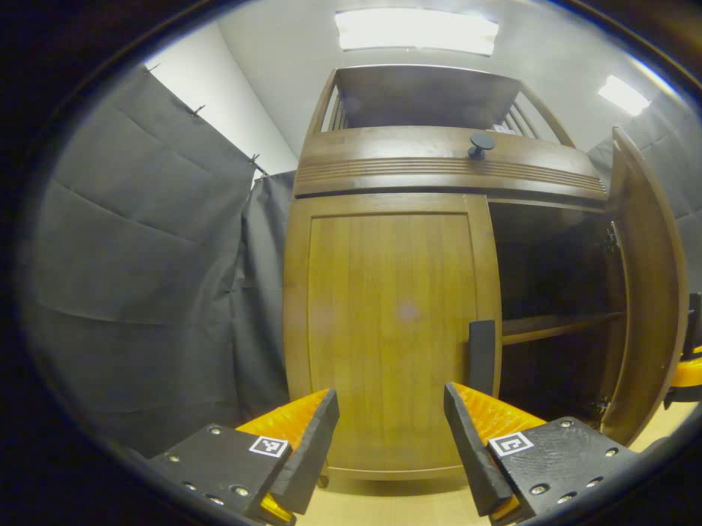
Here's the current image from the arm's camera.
Operator: Estimate depth: the point at (260, 223). Give it in inches. Format: JSON
Robot: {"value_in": 38.1}
Operator: How far does the point at (304, 413) lie from the point of view of this shot? Give it in inches. Format: JSON
Robot: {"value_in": 4.0}
Operator: Estimate the distance between the camera and the point at (318, 358). Give it in inches. Format: JSON
Robot: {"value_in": 8.6}
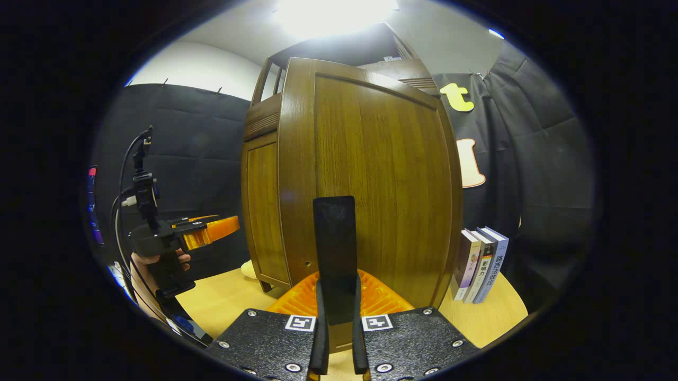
Operator: Estimate depth: the point at (318, 114). Give it in inches. Format: JSON
Robot: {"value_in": 6.1}
Operator: How far does the point at (469, 163) lie from the point of view of this shot? Give it in inches. Format: JSON
Robot: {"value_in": 27.6}
Operator: Estimate the distance between the camera and the point at (265, 153). Give it in inches. Format: JSON
Robot: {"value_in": 15.6}
